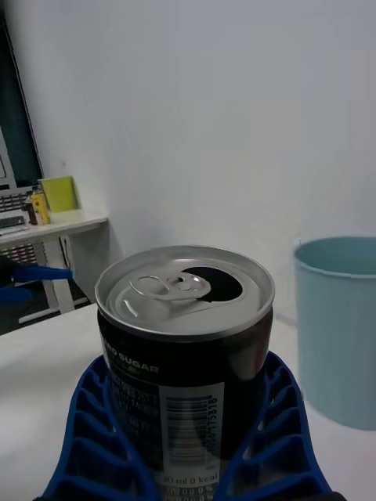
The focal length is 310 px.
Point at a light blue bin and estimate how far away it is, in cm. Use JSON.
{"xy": [339, 329], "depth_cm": 36.9}
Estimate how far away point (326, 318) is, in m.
0.378
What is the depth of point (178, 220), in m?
0.994
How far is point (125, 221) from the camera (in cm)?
142.0
